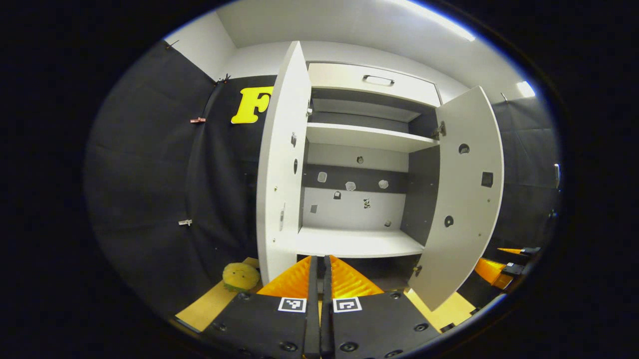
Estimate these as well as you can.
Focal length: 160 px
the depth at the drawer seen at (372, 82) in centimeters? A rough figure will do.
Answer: Approximately 41 centimetres.
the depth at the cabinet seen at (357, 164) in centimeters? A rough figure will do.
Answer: Approximately 74 centimetres.
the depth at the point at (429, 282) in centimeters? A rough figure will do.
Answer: Approximately 33 centimetres.
